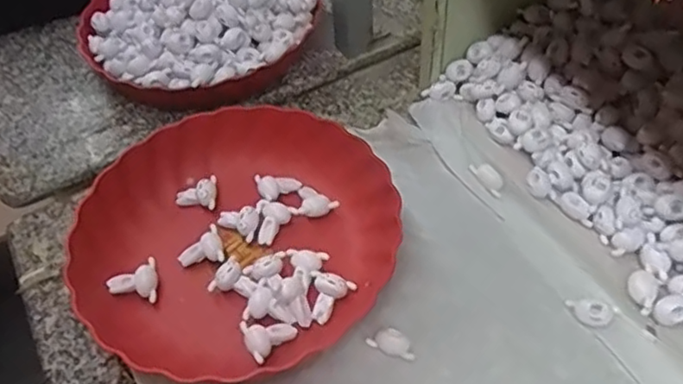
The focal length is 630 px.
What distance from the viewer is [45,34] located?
2.352 ft

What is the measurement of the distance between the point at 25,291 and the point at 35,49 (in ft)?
1.077

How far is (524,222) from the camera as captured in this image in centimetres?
50.5

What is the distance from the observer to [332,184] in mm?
529

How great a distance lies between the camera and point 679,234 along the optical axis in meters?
0.461

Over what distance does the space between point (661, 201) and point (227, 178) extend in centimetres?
33.9

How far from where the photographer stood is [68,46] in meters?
0.698

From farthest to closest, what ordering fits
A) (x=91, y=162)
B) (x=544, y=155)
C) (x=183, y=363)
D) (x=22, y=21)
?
(x=22, y=21) > (x=91, y=162) > (x=544, y=155) > (x=183, y=363)

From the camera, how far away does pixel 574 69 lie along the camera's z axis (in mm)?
545

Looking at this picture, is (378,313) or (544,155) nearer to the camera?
(378,313)

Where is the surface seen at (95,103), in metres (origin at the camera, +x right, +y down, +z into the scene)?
(-0.254, -0.092, 0.631)

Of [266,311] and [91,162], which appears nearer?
[266,311]

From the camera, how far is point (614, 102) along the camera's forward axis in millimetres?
538

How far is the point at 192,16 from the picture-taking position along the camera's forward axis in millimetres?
574

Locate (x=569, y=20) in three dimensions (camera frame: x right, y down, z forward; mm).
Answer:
(201, -152, 567)

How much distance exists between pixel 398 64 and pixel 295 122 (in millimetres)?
164

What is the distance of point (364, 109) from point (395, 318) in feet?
0.766

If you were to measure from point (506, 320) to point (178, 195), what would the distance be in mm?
283

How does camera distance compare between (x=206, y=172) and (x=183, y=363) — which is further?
(x=206, y=172)

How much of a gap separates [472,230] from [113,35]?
1.330 feet

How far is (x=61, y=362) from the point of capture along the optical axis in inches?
17.78

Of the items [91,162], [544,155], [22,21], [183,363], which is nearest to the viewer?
[183,363]

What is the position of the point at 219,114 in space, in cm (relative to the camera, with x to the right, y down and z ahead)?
(-10.8, -6.9, 55.2)
